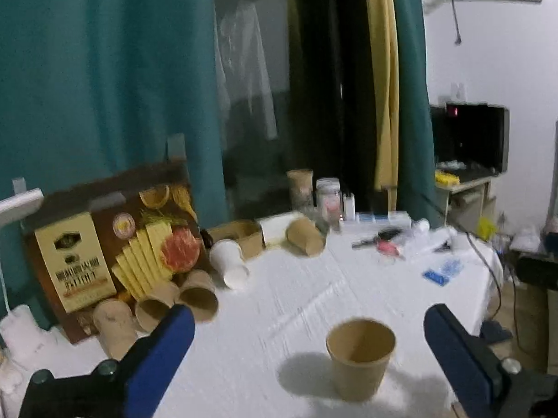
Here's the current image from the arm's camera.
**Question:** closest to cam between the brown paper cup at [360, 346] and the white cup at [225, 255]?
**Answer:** The brown paper cup

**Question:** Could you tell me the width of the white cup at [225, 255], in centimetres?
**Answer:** Approximately 5.9 cm

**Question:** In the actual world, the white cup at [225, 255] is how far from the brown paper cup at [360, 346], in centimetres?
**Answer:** Approximately 33.6 cm

